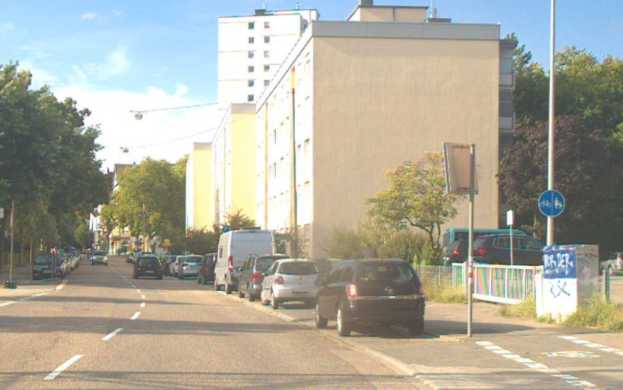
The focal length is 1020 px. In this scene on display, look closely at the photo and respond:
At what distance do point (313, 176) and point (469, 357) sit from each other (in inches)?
2026

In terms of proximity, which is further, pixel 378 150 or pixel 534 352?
pixel 378 150

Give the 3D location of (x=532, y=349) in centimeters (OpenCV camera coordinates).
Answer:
(354, 236, 1669)

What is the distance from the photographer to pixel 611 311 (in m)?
21.2

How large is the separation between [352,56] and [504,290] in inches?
1599

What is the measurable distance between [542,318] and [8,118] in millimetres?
30011

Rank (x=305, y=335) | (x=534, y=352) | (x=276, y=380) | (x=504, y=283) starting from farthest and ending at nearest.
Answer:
(x=504, y=283) → (x=305, y=335) → (x=534, y=352) → (x=276, y=380)

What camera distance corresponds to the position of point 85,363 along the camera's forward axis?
13.9 metres

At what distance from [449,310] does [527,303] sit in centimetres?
286

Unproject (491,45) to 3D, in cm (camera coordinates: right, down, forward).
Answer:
(1186, -936, 6935)

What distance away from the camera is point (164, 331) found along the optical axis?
67.1ft

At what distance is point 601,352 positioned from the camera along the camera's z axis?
16.6 m

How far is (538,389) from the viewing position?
38.5 ft

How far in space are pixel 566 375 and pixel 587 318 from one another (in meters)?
8.10

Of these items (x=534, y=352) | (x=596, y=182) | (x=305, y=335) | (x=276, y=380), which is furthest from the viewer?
(x=596, y=182)

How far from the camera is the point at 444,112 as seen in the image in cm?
6873

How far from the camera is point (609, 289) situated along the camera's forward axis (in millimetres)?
21485

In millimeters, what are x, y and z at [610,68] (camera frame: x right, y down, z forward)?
(20790, -8373, 73994)

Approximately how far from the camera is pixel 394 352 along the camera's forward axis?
16909mm

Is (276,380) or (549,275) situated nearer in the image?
(276,380)

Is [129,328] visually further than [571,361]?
Yes

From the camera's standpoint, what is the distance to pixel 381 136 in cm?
6795

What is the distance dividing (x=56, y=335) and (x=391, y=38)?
171 feet
